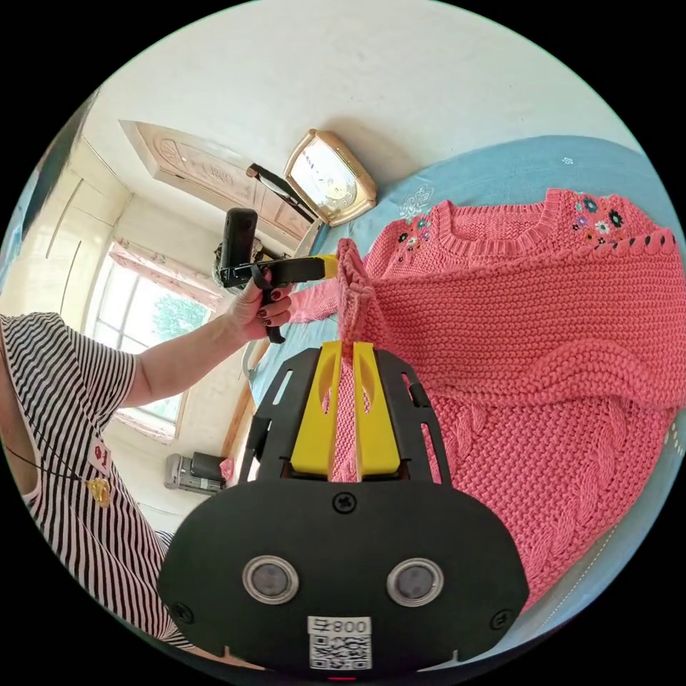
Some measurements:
distance camera to the point at (259, 256) (cm) = 196.4
real distance the point at (215, 431) to the point at (259, 256) (cm) = 295.0
closer to viewer the point at (309, 174) vs the point at (373, 249) = point at (373, 249)
depth of the point at (215, 431) (cm) = 292.5
camera-nearest of the point at (205, 281) and the point at (291, 332) = point at (291, 332)
range to the point at (302, 486) (cm) = 4.8
